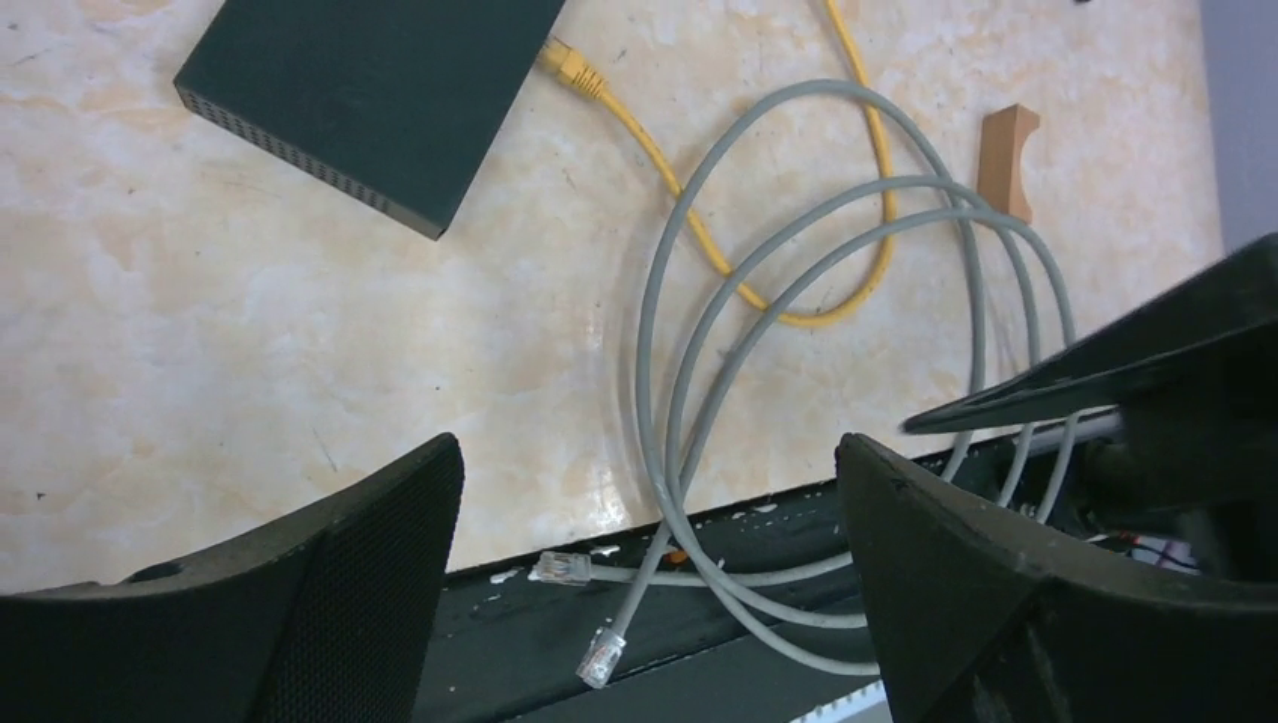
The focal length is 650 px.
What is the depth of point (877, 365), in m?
0.39
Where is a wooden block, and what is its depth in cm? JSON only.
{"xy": [1008, 124], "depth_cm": 42.4}
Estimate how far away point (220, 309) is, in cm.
24.1
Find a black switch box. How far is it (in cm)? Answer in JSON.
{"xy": [365, 86], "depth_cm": 24.3}
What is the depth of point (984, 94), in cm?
44.2
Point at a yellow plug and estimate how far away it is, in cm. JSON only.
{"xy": [561, 59], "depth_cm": 28.7}
